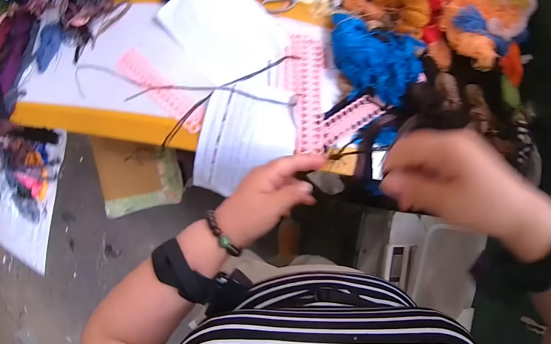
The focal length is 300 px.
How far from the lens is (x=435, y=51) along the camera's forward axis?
2.173ft

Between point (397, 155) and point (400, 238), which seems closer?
point (397, 155)

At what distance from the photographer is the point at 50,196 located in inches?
49.84

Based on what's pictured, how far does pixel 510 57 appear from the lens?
0.663 metres

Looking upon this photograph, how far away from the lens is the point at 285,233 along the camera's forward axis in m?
1.265

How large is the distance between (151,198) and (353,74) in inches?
25.99

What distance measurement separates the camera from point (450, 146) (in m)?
0.192

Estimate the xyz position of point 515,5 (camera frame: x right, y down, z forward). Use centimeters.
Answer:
(67.8, -48.6, 53.8)

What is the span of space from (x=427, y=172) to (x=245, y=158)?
497mm

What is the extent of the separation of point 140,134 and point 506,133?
920 mm

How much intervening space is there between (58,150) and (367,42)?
1.524 metres

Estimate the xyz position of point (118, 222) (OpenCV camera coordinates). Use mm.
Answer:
(-736, 233, 1234)

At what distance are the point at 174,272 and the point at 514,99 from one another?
102.0cm

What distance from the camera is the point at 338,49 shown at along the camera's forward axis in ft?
2.174

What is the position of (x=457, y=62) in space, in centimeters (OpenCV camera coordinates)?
(46.5, -28.7, 62.4)

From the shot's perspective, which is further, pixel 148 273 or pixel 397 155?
pixel 148 273

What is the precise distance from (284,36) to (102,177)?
0.698 metres

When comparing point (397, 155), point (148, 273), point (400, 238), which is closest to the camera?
point (397, 155)

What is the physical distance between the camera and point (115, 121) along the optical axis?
2.144 feet

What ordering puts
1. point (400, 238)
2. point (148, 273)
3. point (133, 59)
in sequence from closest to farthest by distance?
point (148, 273) → point (133, 59) → point (400, 238)

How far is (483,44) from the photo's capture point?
0.564 m

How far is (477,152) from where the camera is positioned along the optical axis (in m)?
0.185
